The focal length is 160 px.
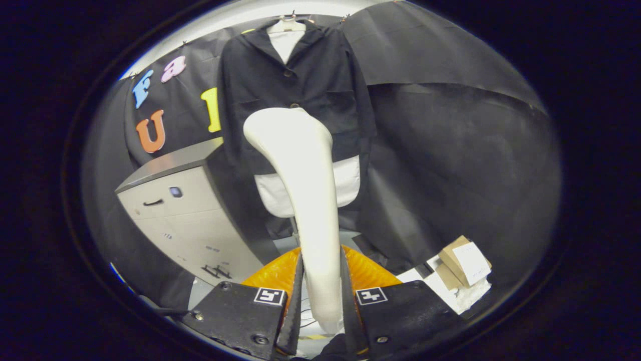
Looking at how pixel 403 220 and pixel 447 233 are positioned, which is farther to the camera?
pixel 403 220

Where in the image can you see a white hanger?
(285, 25)

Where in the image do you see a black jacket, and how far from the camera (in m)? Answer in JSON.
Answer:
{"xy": [295, 85], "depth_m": 0.370}

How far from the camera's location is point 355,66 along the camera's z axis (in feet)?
1.321

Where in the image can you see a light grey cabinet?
(170, 210)

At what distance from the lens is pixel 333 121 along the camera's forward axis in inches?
17.70

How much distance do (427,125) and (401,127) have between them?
4.85 inches

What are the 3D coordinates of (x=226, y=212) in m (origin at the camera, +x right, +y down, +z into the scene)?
(-0.283, 0.097, 0.393)

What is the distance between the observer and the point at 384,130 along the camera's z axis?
2.119ft

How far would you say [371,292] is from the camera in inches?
2.48

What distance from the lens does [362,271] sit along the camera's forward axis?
0.095m

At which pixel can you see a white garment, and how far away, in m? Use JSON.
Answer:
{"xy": [345, 185], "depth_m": 0.531}

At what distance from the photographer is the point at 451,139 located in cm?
36.9

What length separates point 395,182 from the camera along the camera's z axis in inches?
27.99

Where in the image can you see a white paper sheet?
[471,261]

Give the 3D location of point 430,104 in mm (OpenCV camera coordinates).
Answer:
(350, -299, 381)

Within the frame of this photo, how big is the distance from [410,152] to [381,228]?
0.603 meters

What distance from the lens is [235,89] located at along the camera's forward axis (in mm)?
324

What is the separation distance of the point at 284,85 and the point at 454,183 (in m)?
0.639

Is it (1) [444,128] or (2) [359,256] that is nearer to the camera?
(2) [359,256]

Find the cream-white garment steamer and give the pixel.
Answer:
(305, 200)

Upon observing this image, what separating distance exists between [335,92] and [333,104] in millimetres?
46

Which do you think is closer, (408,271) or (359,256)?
(359,256)
